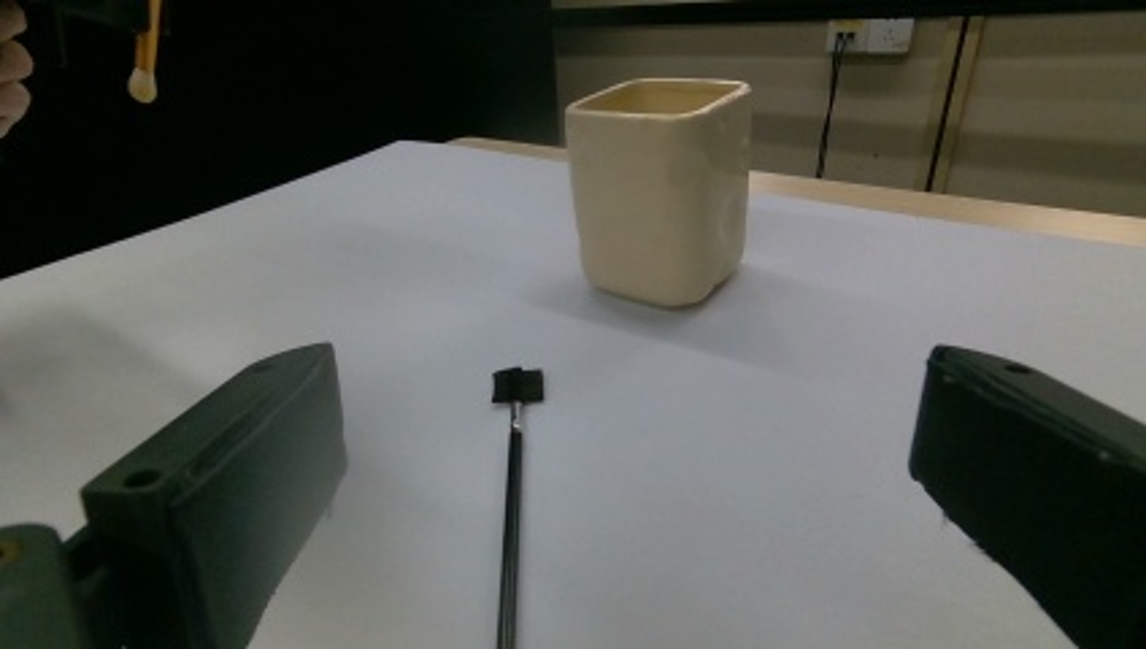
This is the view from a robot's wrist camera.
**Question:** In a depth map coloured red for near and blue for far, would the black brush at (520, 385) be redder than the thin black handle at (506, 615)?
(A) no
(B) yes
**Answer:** (A)

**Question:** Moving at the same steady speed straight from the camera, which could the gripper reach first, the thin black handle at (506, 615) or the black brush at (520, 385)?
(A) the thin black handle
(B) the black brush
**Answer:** (A)

